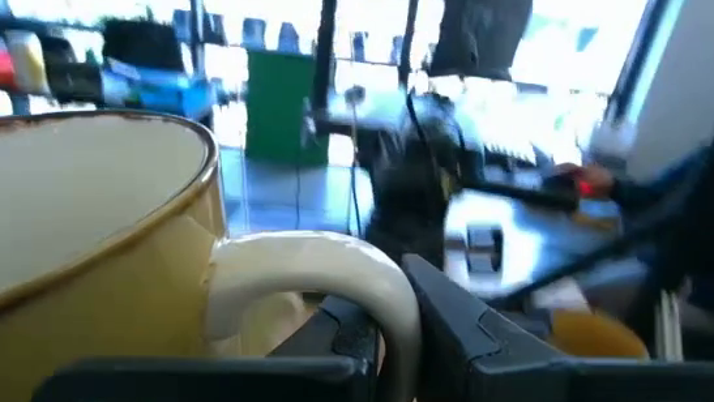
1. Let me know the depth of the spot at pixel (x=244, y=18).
3.06 m
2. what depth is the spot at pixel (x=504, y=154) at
1.11 m
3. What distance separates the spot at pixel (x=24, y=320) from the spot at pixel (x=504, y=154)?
1.14 m
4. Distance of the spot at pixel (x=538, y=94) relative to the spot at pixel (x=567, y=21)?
0.53 m
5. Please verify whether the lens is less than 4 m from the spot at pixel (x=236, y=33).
yep
